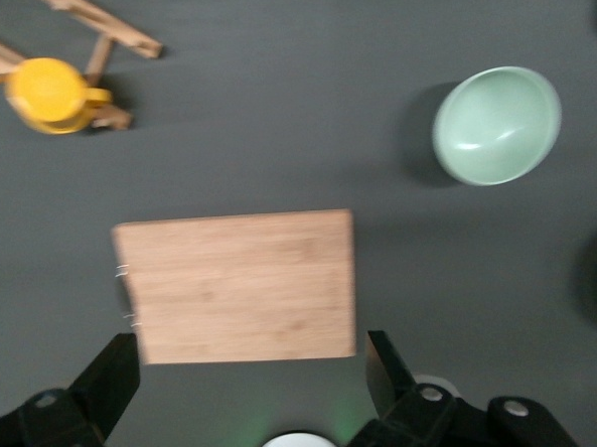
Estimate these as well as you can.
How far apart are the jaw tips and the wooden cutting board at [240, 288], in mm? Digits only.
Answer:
419
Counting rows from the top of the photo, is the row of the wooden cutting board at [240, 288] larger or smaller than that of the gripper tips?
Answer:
smaller
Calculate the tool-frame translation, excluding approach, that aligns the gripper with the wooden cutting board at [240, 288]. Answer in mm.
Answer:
left 46 and down 90
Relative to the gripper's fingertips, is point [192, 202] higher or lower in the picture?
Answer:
higher
